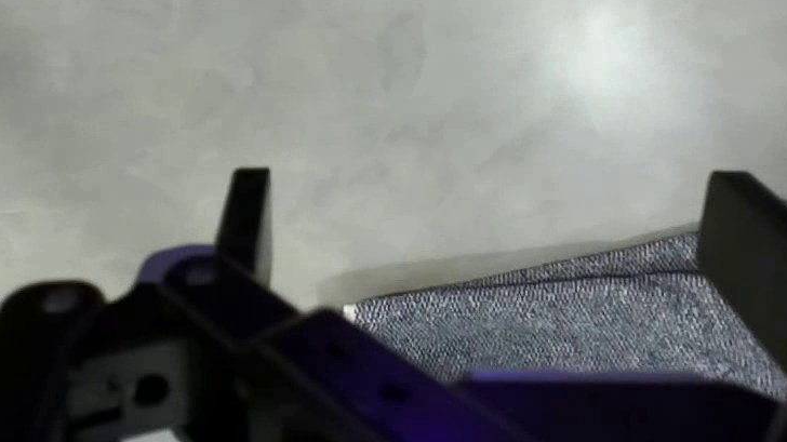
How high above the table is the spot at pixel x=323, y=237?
0.0cm
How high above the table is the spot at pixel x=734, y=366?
4.5cm
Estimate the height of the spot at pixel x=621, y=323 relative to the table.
3.5cm
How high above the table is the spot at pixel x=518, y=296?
3.2cm
